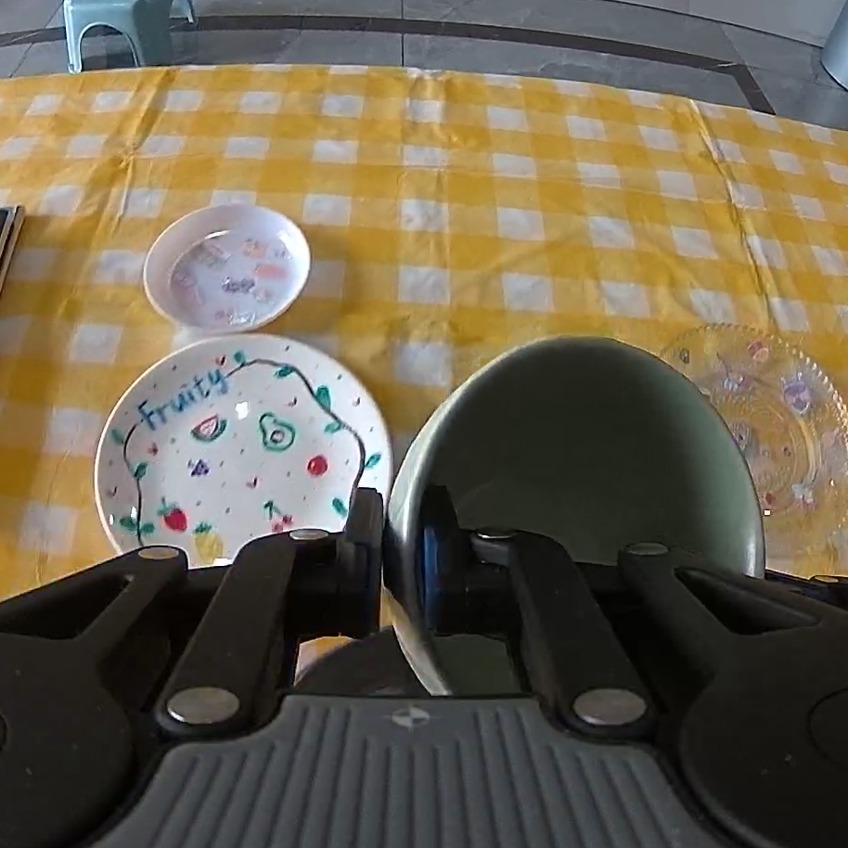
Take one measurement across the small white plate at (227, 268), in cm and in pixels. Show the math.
Physical span ≈ 9.9 cm
Edge pixels: (142, 273), (310, 265)
Span in the image = √((310 - 142)² + (273 - 265)²) = 168 px
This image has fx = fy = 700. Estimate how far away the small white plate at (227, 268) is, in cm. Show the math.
Depth = focal length × physical span / span in the image = 700 × 9.9 / 168 = 41.2 cm
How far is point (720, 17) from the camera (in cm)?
144.8
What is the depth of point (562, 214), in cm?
45.1
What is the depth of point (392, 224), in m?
0.433
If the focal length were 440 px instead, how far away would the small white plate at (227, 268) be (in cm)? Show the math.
Depth = focal length × physical span / span in the image = 440 × 9.9 / 168 = 25.9 cm
